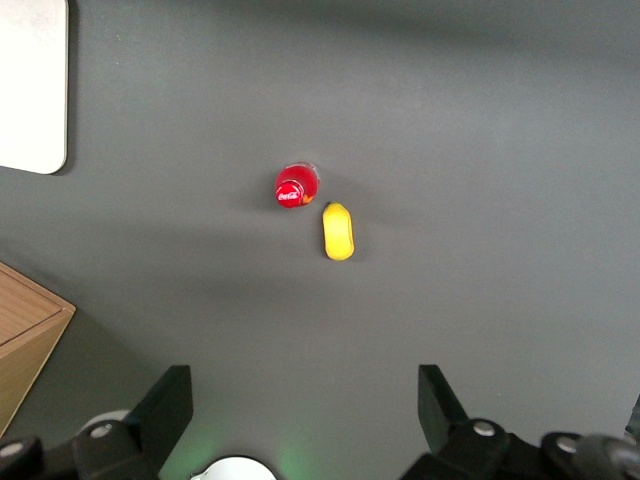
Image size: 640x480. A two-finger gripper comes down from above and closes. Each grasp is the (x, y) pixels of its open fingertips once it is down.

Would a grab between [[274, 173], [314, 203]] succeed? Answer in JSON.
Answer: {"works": true}

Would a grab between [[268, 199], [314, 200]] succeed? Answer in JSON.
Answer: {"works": true}

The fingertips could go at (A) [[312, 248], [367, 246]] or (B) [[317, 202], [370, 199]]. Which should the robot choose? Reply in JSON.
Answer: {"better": "A", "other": "slips"}

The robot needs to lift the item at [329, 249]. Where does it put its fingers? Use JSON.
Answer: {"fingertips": [[317, 233], [356, 227]]}

